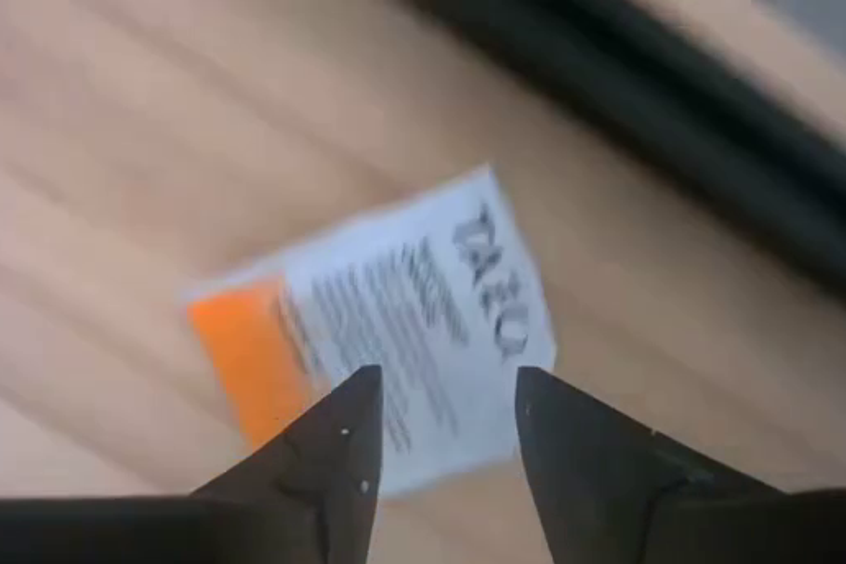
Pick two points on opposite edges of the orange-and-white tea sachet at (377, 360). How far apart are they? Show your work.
True span ≈ 8.0 cm
Edge pixels: (240, 415), (543, 294)
Span in the image = √((543 − 240)² + (415 − 294)²) = 326 px
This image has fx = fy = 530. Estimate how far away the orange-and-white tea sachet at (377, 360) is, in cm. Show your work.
Depth = focal length × true span ÷ span in the image = 530 × 8.0 ÷ 326 = 13.0 cm
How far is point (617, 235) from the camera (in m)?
0.123
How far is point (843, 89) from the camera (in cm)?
11.4
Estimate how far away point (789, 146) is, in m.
0.102
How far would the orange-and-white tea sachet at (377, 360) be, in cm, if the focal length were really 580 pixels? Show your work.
Depth = focal length × true span ÷ span in the image = 580 × 8.0 ÷ 326 = 14.2 cm
